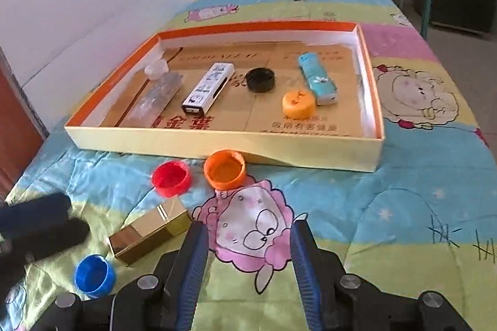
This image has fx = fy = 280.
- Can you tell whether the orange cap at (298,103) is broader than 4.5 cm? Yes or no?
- no
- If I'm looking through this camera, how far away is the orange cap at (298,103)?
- 24.5 cm
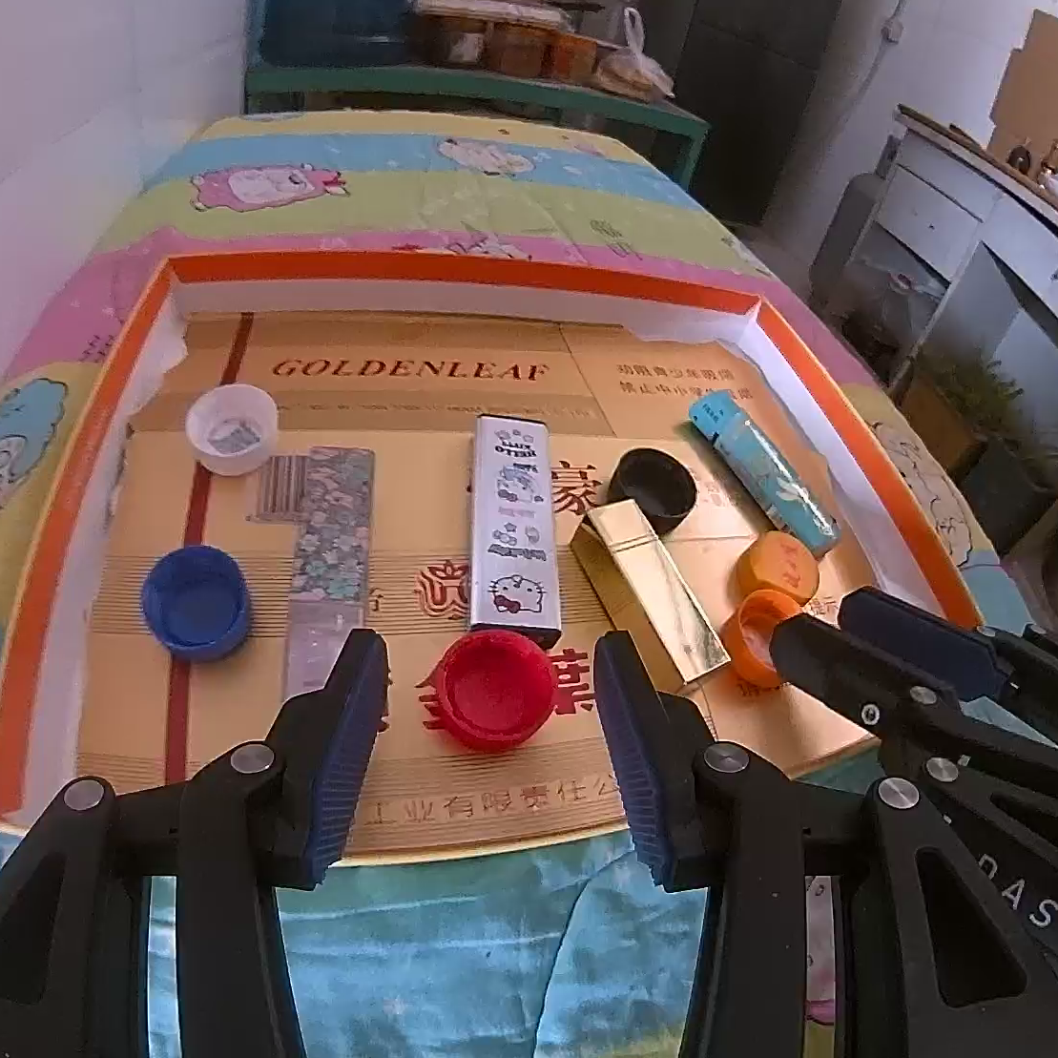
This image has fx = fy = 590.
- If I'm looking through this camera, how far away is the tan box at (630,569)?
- 16.4 cm
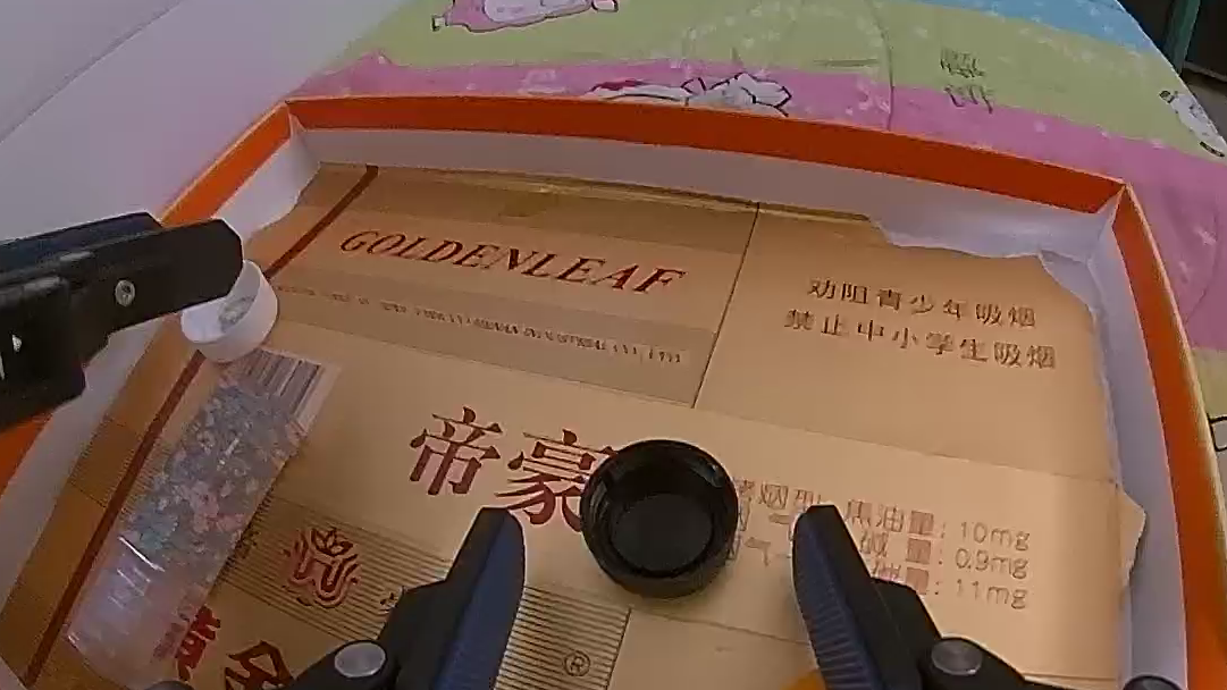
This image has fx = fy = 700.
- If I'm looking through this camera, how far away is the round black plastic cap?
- 13.4 cm
